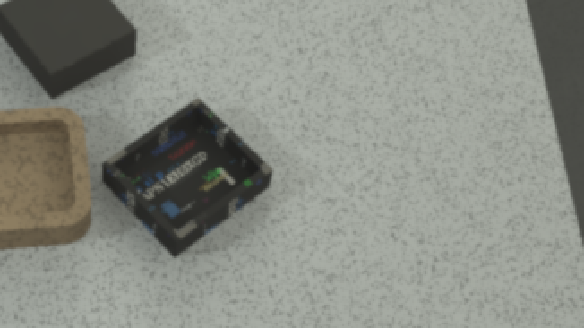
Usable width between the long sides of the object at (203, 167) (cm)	5.3
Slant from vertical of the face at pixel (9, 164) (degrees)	90
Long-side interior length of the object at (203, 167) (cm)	6.2
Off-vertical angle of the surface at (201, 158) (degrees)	90
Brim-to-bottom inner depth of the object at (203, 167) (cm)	1.5
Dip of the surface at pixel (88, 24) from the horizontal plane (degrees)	0
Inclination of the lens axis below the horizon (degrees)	57
